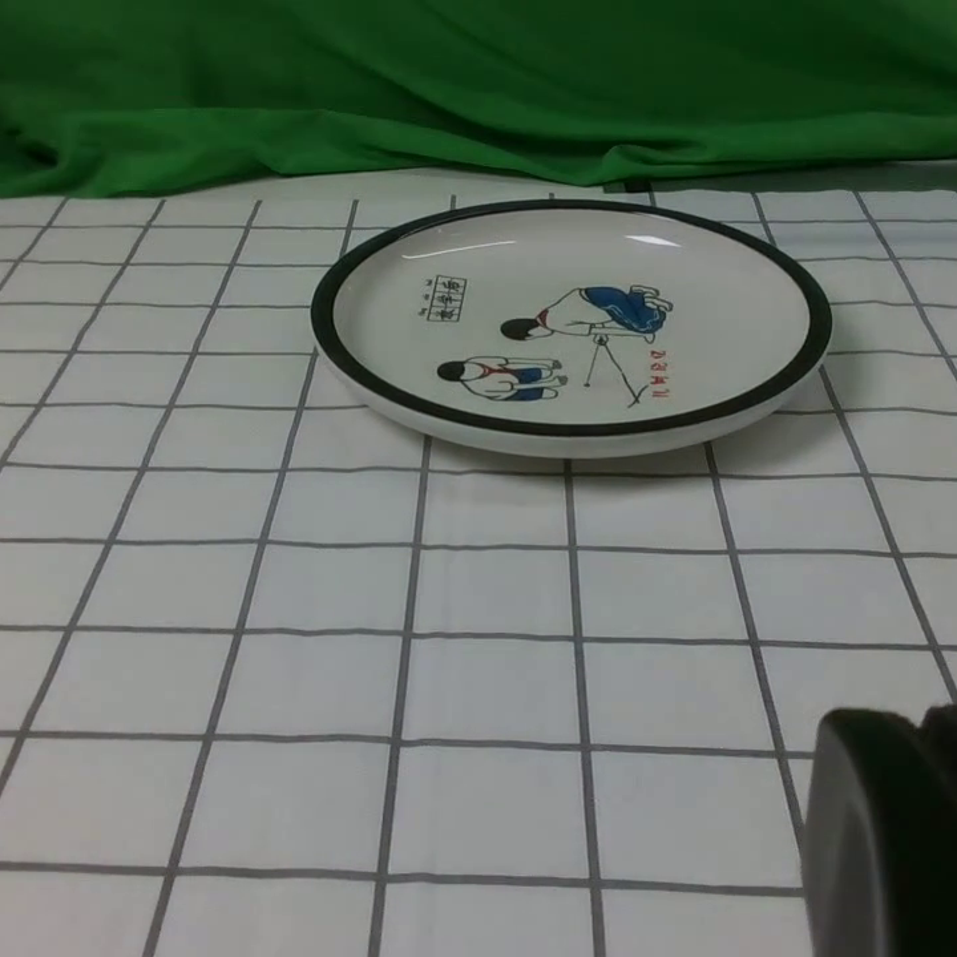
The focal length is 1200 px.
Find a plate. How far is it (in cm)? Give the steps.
Location: (550, 327)
Endpoints: (314, 329), (831, 329)
Apparent size = 831 - 314 = 517 px
Actual size ≈ 18.3 cm
Depth = focal length * actual size / apparent size = 1200 * 18.3 / 517 = 42.5 cm
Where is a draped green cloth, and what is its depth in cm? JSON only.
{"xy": [149, 95], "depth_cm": 61.5}
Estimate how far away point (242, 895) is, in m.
0.267
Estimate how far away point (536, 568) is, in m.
0.355
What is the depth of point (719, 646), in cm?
32.7
